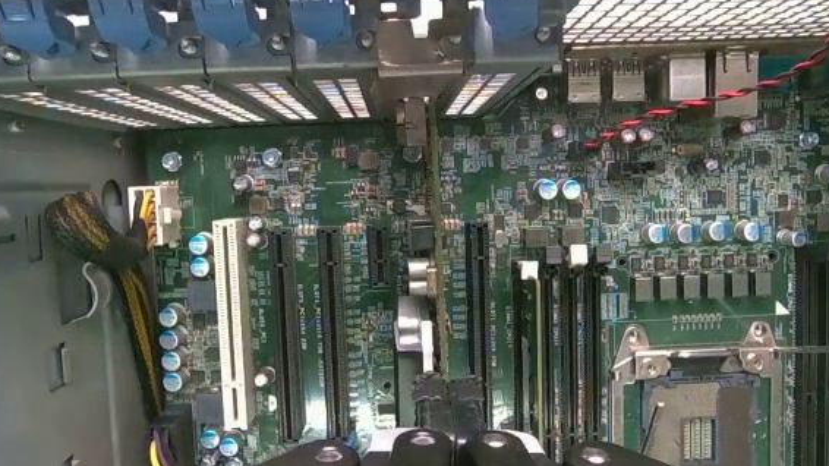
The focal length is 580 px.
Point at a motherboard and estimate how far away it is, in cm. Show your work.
Location: (608, 276)
Edges: (161, 322), (799, 289)
Apparent size = sqrt((799 - 161)^2 + (322 - 289)^2) = 639 px
Physical size ≈ 27.2 cm
Depth = focal length * physical size / apparent size = 580 * 27.2 / 639 = 24.7 cm
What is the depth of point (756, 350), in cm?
24.6
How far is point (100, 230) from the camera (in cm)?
17.5
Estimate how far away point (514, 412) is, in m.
0.246
